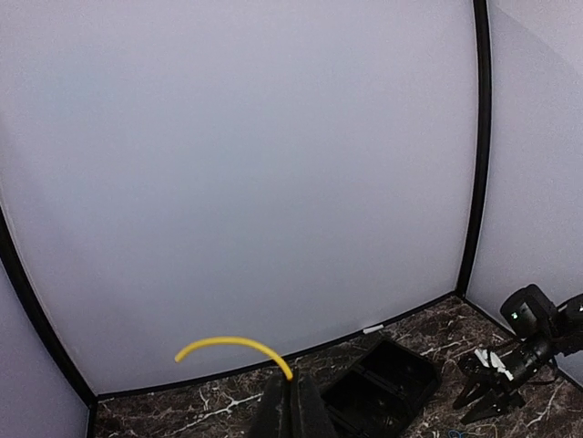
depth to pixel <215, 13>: 46.5 cm.
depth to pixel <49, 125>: 43.5 cm.
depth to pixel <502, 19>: 57.3 cm.
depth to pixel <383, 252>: 77.8 cm.
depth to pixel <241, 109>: 54.7 cm.
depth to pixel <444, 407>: 54.4 cm.
